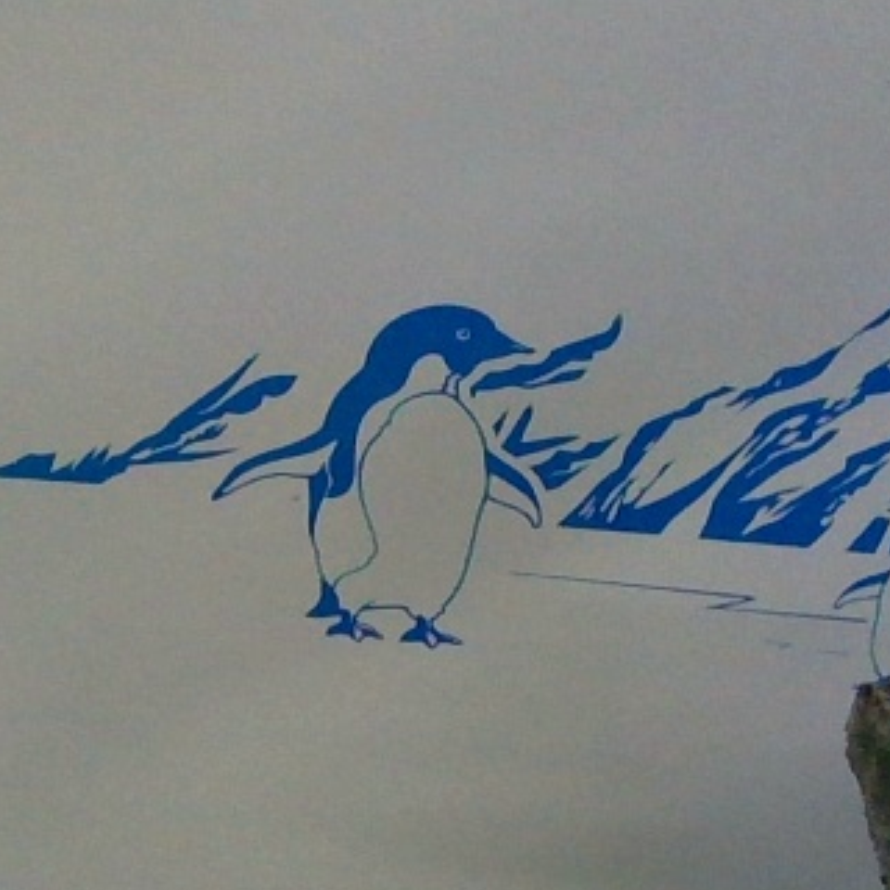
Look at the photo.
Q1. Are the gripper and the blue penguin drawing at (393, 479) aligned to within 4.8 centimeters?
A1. No.

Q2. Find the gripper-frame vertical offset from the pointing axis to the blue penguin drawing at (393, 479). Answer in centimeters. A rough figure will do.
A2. It's 11 centimeters down in the gripper's frame.

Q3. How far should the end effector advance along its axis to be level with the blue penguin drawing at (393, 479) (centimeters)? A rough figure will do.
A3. That'd be 23 centimeters.

